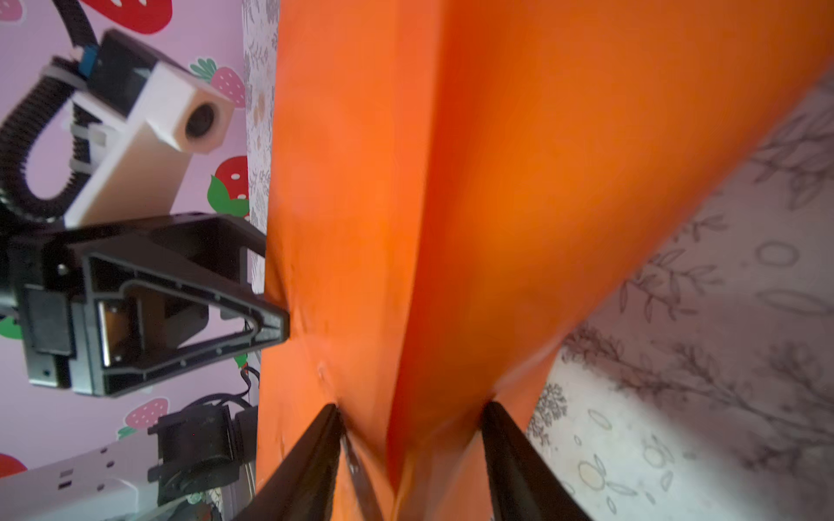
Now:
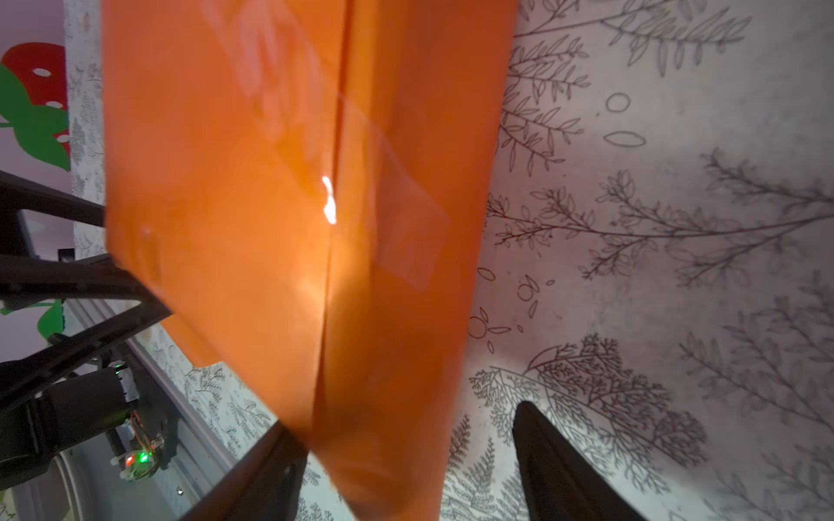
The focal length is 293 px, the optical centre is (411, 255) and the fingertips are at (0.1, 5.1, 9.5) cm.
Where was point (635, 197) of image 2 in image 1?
[822, 382]
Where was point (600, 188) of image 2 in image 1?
[759, 358]
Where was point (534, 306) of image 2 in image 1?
[668, 477]
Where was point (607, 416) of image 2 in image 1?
out of view
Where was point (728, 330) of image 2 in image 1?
out of view
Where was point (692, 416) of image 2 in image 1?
out of view
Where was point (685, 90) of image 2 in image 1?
out of view
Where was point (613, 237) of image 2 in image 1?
[787, 426]
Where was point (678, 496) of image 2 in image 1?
out of view
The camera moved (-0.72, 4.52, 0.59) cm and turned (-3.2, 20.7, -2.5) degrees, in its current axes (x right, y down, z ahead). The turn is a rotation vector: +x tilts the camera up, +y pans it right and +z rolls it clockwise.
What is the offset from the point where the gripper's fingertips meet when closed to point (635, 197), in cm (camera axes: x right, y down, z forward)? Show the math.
Match in image 1: (822, 382)
Lens distortion: small
Without the rotation = (822, 382) rotated by (3.2, -20.7, 2.5) degrees = (600, 339)
Shift in y = 339 - 197 = 142 px
Pixels from centre = 339 - 255 = 84 px
Depth = (focal length * move down - pixels from centre * move ahead) / shift = (293 * 4.52 - 84 * 0.59) / 142 = (1324.36 - 49.56) / 142 = 1274.8 / 142 = 9.0 cm
Right of the camera = (x - centre x) * depth / focal length = (635 - 411) * 9.0 / 293 = 6.9 cm
Down from the camera = (y - centre y) * depth / focal length = (197 - 255) * 9.0 / 293 = -1.8 cm
From the fingertips = (right, down, depth) - fingertips = (6.9, -1.8, 9.0) - (0.1, 5.1, 9.5) = (6.8, -6.9, -0.5) cm
Between the fingers? no
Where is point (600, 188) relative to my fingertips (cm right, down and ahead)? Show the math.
Match in image 1: (759, 358)
Lens distortion: small
Without the rotation = (759, 358) rotated by (3.2, -20.7, 2.5) degrees = (569, 325)
Shift in y = 325 - 188 = 137 px
Pixels from centre = 325 - 255 = 70 px
Depth = (focal length * move down - pixels from centre * move ahead) / shift = (293 * 4.52 - 70 * 0.59) / 137 = (1324.36 - 41.3) / 137 = 1283.06 / 137 = 9.4 cm
Right of the camera = (x - centre x) * depth / focal length = (600 - 411) * 9.4 / 293 = 6.1 cm
Down from the camera = (y - centre y) * depth / focal length = (188 - 255) * 9.4 / 293 = -2.1 cm
From the fingertips = (right, down, depth) - fingertips = (6.1, -2.1, 9.4) - (0.1, 5.1, 9.5) = (6.0, -7.2, -0.1) cm
Between the fingers? no
